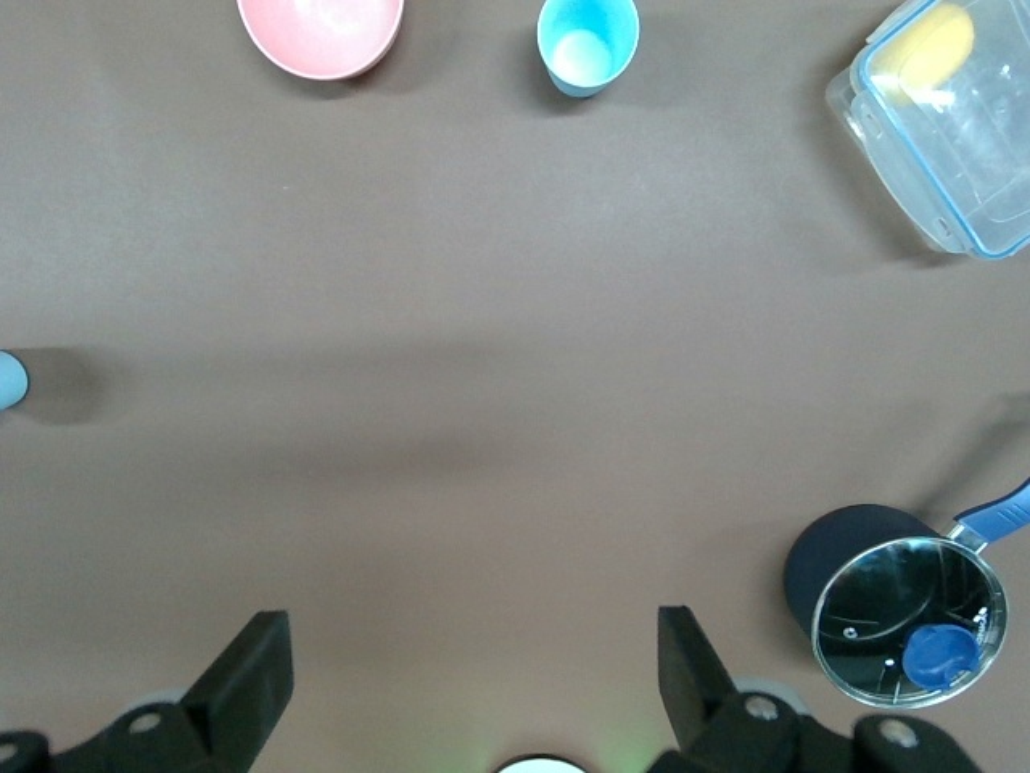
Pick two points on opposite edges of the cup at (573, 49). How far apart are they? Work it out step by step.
Physical size ≈ 7.9 cm
Opposite edges: (539, 49), (634, 49)
Size in the image = 634 - 539 = 95 px
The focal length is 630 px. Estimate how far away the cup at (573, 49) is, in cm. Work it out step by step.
Depth = focal length · physical size / size in the image = 630 · 7.9 / 95 = 52.4 cm
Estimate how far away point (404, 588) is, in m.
0.655
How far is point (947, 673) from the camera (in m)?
0.518
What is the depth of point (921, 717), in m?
0.665
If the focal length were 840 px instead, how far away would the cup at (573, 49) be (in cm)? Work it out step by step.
Depth = focal length · physical size / size in the image = 840 · 7.9 / 95 = 69.9 cm
